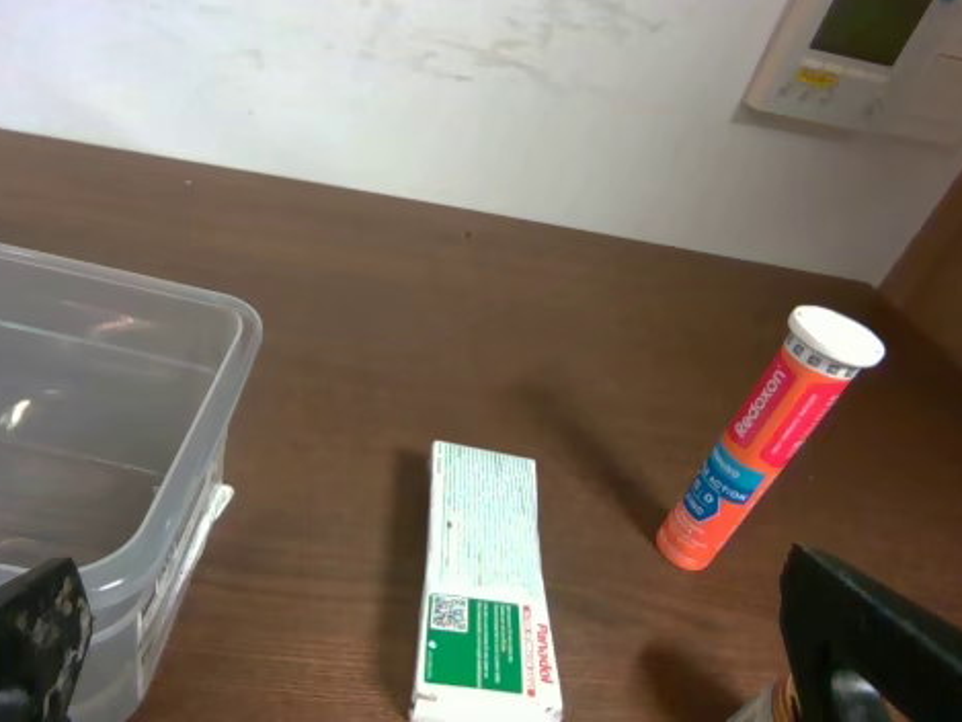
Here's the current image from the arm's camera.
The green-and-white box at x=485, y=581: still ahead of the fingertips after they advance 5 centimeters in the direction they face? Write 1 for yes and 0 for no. 1
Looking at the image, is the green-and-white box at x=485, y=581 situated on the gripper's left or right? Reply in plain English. That's right.
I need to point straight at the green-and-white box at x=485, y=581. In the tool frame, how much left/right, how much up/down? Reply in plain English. Shift 2.9 centimeters right and 11.5 centimeters down.
